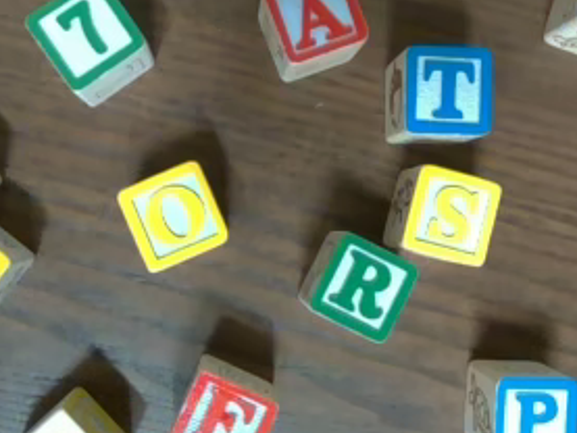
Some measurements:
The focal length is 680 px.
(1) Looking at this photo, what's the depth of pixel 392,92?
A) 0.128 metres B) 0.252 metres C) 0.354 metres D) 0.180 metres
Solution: B
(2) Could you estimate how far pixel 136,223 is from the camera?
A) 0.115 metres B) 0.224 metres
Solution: B
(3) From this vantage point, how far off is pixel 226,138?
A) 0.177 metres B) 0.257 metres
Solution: B
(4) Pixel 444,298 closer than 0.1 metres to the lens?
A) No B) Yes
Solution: A
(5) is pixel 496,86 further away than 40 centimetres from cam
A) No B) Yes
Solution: A
